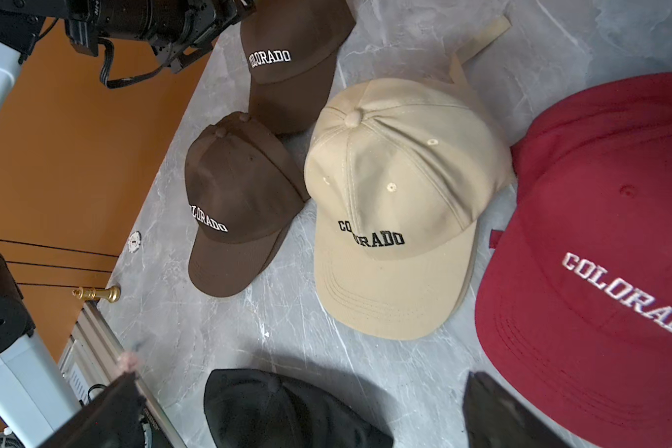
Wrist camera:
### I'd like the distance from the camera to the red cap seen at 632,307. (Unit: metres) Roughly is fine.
0.22 metres

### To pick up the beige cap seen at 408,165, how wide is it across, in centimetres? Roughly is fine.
18 centimetres

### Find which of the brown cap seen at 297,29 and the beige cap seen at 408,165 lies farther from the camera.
the brown cap

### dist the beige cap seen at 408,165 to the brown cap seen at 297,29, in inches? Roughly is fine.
11 inches

